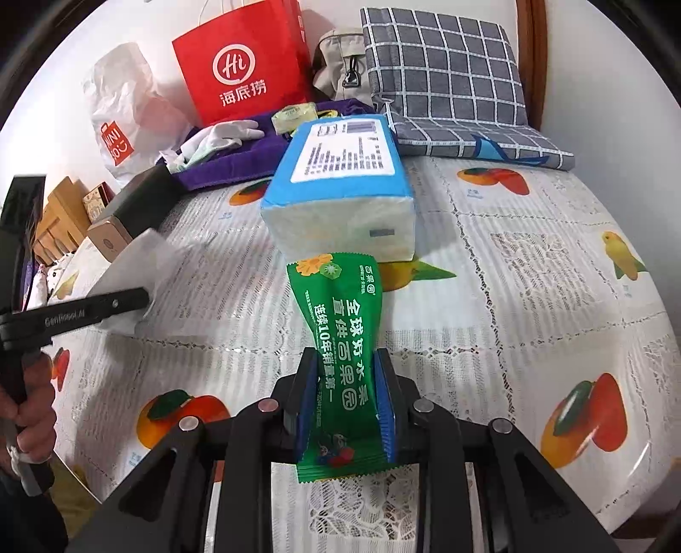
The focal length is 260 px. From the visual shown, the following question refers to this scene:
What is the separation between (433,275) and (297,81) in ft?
1.391

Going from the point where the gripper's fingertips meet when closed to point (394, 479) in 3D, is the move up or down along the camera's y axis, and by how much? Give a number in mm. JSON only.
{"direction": "down", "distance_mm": 52}

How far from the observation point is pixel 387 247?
0.164m

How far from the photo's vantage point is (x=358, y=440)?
9.3 cm

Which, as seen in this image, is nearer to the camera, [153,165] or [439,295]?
[439,295]

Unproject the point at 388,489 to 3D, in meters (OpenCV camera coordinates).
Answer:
(0.019, 0.093, 0.095)

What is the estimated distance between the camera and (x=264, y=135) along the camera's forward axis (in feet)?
1.229

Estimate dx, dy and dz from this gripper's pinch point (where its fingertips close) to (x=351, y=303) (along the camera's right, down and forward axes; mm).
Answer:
(2, -30, 2)

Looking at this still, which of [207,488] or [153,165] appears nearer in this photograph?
[207,488]

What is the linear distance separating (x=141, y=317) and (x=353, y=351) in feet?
0.626

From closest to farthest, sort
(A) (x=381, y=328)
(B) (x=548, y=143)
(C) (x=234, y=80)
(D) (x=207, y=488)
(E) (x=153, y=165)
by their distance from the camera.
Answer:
(D) (x=207, y=488), (A) (x=381, y=328), (B) (x=548, y=143), (C) (x=234, y=80), (E) (x=153, y=165)

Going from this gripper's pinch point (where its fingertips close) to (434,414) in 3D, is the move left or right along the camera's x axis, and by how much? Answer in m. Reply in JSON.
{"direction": "right", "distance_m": 0.025}

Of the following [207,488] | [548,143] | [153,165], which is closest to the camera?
[207,488]

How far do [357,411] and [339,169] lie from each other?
13.5 centimetres

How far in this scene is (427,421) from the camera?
0.219ft

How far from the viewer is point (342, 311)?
127mm

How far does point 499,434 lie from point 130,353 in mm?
242

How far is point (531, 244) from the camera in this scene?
0.557ft

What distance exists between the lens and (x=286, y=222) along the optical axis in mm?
149

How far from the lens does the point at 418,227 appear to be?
193mm

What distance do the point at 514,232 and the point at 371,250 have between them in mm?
124

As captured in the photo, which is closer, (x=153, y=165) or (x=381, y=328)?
(x=381, y=328)

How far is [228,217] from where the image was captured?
0.796ft

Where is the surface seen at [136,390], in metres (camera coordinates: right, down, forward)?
(-0.154, 0.075, 0.136)

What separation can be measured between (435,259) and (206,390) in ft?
0.562

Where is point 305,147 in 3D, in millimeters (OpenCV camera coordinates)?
(-32, -110, 181)

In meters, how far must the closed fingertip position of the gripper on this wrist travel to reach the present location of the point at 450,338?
0.058
